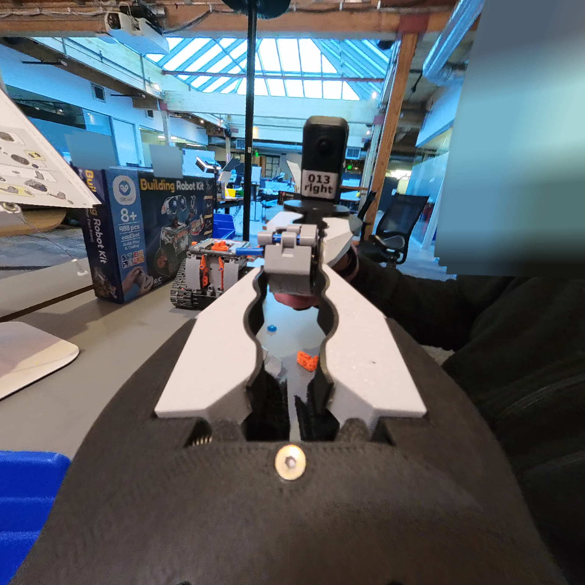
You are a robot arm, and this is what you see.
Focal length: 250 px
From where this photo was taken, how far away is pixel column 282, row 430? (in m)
0.244 m.
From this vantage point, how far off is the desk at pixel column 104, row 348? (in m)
0.332 m.
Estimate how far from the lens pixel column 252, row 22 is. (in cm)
133.9 cm.
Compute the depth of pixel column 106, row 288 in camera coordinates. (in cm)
43.1 cm.
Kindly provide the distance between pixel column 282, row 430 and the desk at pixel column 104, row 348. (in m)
0.267 m.
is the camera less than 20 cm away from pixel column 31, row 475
Yes.
